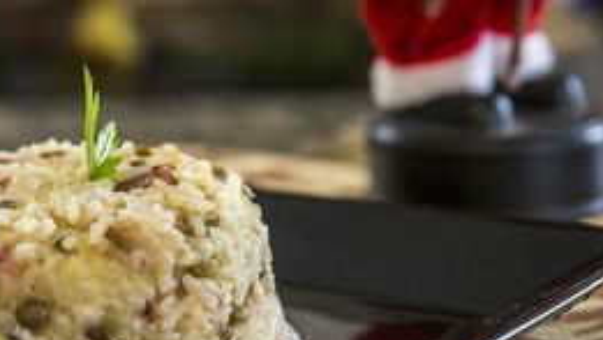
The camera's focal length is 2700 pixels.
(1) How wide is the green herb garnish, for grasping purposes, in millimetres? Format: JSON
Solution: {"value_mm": 10}
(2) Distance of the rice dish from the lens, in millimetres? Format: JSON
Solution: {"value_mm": 776}
